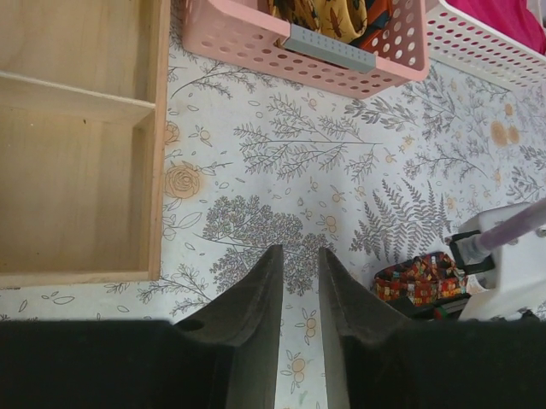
Please estimate the fingertips' distance from the wooden organizer @ 55,63. (Unit: cm) Roughly is fine. Just the number.

23

Sideways, where's the white basket @ 465,43 compared to the fingertips? (Unit: cm) Roughly is fine. Just the number. Positive means right.

+19

How far forward is the white basket @ 465,43, measured from the fingertips along where the gripper points? (Unit: cm) Roughly is fine. Just the number.

34

